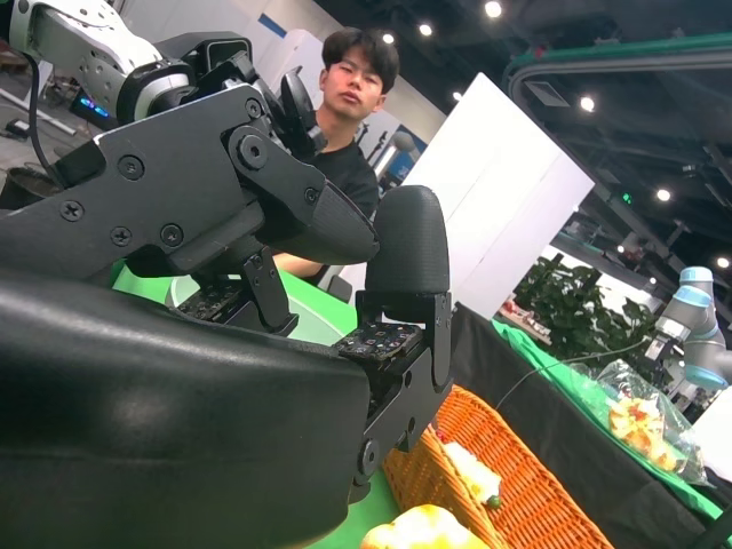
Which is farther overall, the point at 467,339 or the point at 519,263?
the point at 519,263

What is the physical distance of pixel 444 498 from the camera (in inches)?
14.01

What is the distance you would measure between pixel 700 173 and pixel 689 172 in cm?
15.5

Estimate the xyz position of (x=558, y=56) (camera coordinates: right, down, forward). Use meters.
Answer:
(1.633, -1.908, 3.876)

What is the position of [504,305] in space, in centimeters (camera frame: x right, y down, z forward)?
(93.0, 23.0, 313.7)

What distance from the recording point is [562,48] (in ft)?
13.44

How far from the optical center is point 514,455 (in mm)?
505

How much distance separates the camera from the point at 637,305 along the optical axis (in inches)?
151.09

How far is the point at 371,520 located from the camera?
1.207 ft

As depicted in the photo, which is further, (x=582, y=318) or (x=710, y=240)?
(x=710, y=240)

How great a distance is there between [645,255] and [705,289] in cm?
529.5

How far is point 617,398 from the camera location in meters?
0.94

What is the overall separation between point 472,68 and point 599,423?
5314mm

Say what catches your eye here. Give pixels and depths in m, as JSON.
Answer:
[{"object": "basket", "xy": [503, 480], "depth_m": 0.495}, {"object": "person", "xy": [344, 103], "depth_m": 1.016}]

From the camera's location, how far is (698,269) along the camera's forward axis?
1.15m

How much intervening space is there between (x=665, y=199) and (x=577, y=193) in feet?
11.25

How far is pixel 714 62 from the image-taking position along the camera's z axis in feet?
8.76

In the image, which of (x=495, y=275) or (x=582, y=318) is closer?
(x=495, y=275)
